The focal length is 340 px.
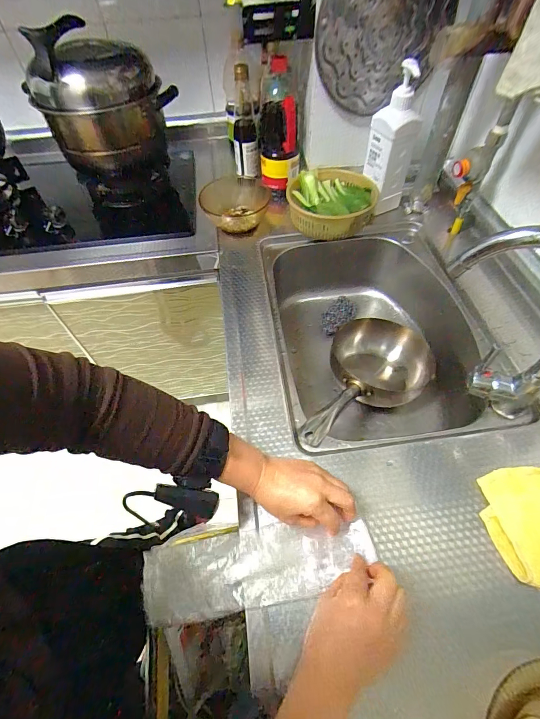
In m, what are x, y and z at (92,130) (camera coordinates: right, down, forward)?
(-0.383, -0.494, 0.731)

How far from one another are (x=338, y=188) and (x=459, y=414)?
588 mm

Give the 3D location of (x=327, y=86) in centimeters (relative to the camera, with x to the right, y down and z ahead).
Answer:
(12.2, -57.7, 71.8)

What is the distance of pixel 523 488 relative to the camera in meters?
0.460

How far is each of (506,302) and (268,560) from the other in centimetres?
63.9

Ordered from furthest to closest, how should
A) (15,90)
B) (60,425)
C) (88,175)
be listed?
(15,90)
(88,175)
(60,425)

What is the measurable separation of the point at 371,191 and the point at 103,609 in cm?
86.2

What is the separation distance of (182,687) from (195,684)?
0.020m

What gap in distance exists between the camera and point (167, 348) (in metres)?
1.060

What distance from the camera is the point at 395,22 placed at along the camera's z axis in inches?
25.39

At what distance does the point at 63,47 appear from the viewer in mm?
732

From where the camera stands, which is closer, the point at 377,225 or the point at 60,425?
the point at 60,425

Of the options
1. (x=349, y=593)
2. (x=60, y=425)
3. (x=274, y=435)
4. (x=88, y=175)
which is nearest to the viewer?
(x=60, y=425)

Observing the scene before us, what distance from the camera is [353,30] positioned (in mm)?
637

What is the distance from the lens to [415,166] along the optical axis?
0.790 meters

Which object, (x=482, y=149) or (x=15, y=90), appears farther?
(x=15, y=90)

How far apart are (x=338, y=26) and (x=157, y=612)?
0.951m

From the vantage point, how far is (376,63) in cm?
67.5

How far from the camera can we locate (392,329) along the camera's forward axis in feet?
2.526

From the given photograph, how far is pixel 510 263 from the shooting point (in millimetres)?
654

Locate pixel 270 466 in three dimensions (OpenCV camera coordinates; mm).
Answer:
(0, 131, 414)

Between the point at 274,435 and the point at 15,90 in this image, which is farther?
the point at 15,90

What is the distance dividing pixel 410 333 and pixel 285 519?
0.510 m
